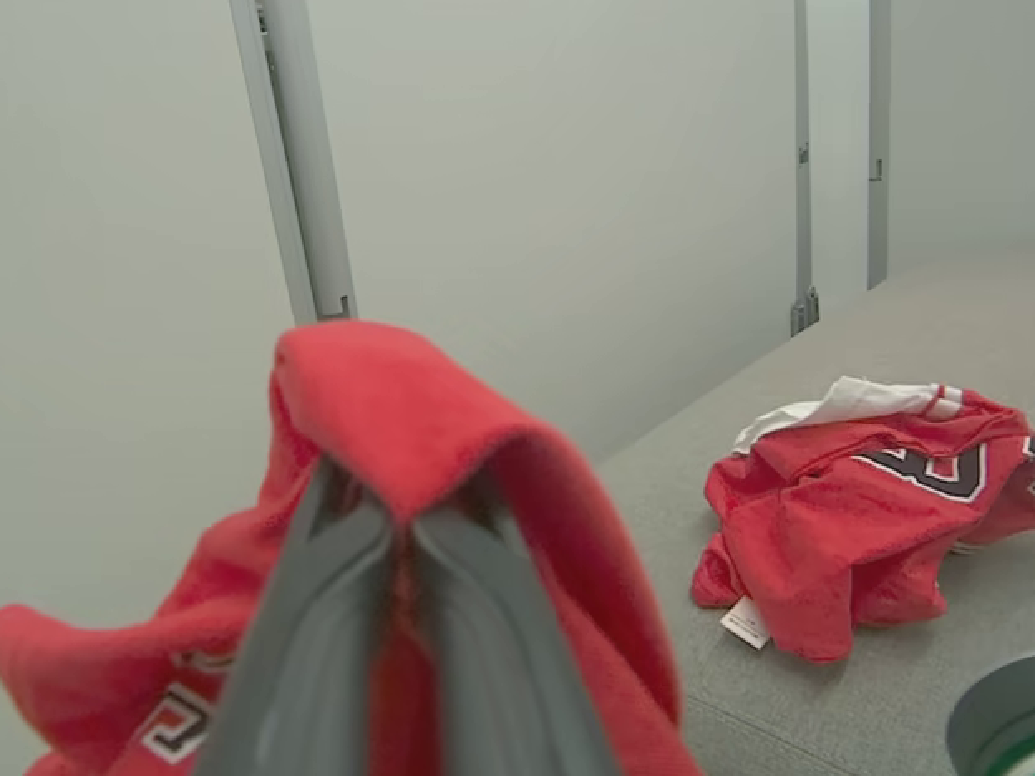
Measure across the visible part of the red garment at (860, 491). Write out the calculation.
True size ≈ 13.0 cm
Edges: (790, 406), (938, 587)
Size in pixels = √((938 − 790)² + (587 − 406)²) = 234 px
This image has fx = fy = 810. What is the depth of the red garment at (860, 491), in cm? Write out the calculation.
Depth = focal length × true size ÷ size in pixels = 810 × 13.0 ÷ 234 = 45.0 cm
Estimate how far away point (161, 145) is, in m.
0.649
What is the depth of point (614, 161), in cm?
106.2
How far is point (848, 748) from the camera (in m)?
0.396
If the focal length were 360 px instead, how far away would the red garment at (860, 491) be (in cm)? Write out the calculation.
Depth = focal length × true size ÷ size in pixels = 360 × 13.0 ÷ 234 = 20.0 cm
